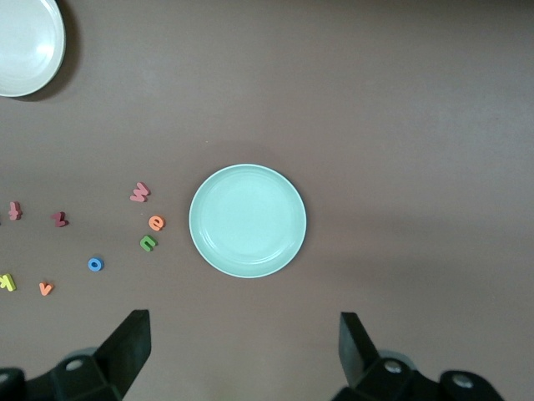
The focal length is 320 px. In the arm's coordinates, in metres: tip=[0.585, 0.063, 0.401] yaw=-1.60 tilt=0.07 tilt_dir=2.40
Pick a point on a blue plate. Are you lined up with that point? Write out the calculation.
Blue plate: pixel (247, 213)
Spot straight below the gripper: (271, 197)
Gap right in the picture ≈ -0.042 m
Gap up in the picture ≈ -0.028 m
Picture right, in the arm's axes = (cos(yaw), sin(yaw)) = (cos(-1.60), sin(-1.60)) = (-0.029, -1.000)
Picture up, in the arm's axes = (-sin(yaw), cos(yaw)) = (1.000, -0.029)
Move = gap right × picture right + gap up × picture up = -0.042 × (-0.029, -1.000) + (-0.028) × (1.000, -0.029) = (-0.027, 0.043) m
New position = tip + move = (0.585, 0.063) + (-0.027, 0.043) = (0.558, 0.106) m
Length of the move = √((-0.027)² + 0.043²) = 0.051 m
Lined up (within 0.02 m)? 0.051 ≥ 0.02, so no
